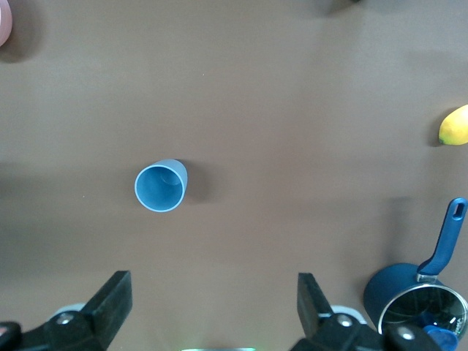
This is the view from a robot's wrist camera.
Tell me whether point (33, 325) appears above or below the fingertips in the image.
In the image, point (33, 325) is below the fingertips.

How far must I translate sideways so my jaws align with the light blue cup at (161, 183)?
12.8 cm left to line up with the light blue cup at (161, 183).

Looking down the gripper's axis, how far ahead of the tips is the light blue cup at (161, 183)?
38.5 cm along the approach axis.

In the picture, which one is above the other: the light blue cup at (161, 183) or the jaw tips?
In the picture, the light blue cup at (161, 183) is above the jaw tips.

